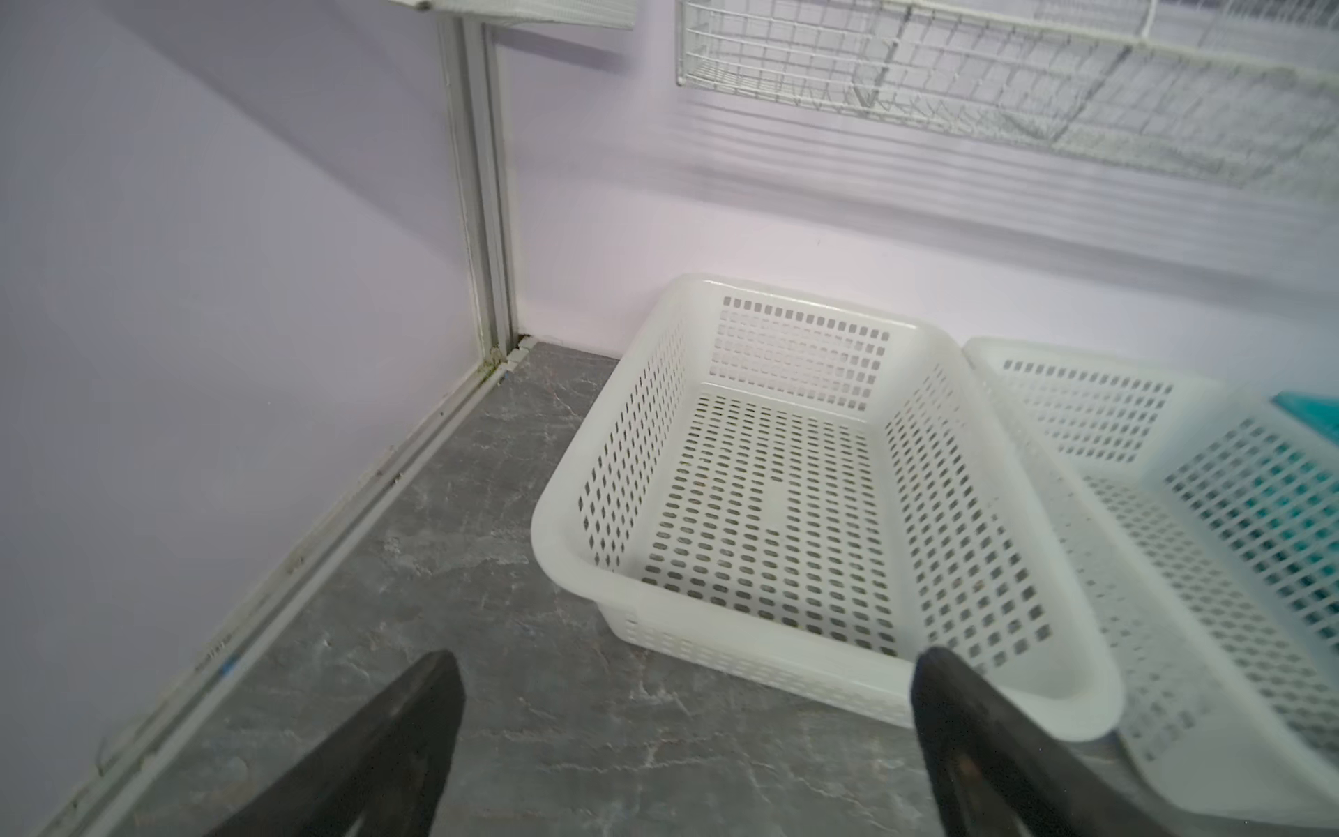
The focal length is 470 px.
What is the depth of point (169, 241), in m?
0.234
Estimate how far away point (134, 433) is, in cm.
23.6
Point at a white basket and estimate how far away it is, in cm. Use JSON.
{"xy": [792, 518], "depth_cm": 37.5}
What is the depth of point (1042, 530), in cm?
25.3
